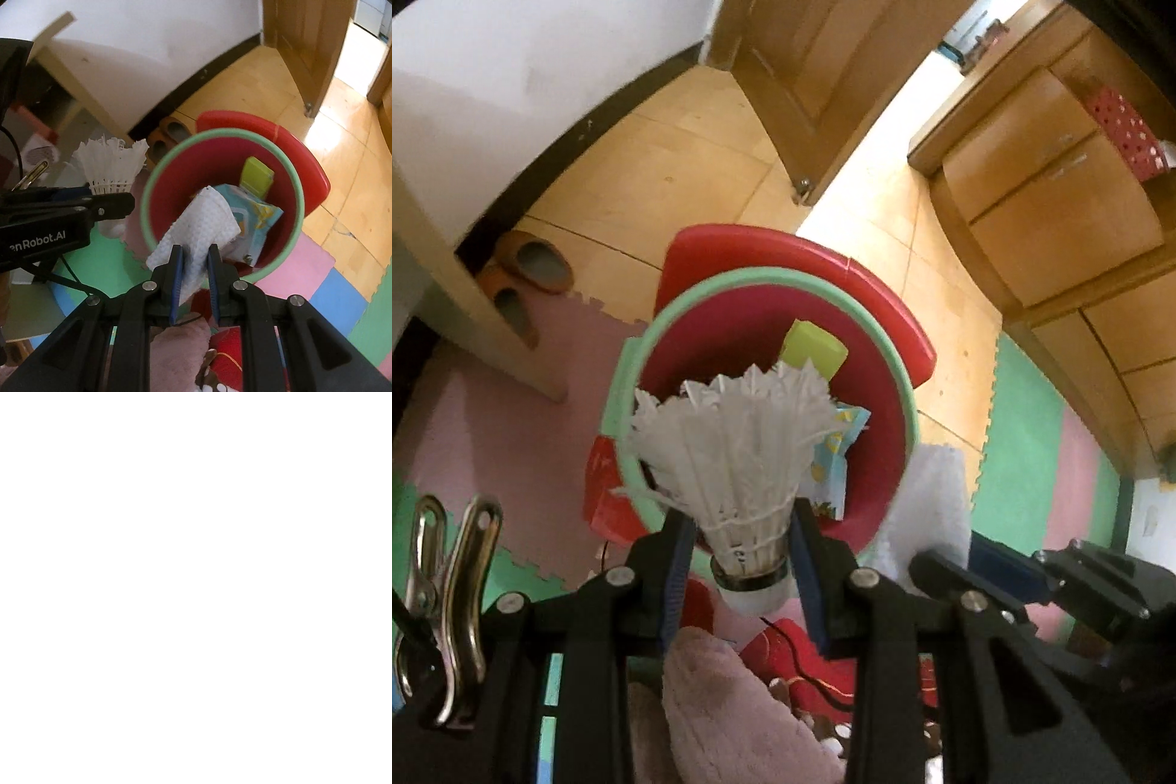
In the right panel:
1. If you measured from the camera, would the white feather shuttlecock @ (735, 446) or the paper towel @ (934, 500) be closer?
the white feather shuttlecock
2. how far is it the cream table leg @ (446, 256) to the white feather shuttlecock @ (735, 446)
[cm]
26.3 cm
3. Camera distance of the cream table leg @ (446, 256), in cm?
16.5 cm
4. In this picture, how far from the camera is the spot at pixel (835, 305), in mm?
308 mm
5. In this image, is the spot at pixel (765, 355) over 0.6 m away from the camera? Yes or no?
no
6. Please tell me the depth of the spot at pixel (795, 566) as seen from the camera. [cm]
9.8 cm
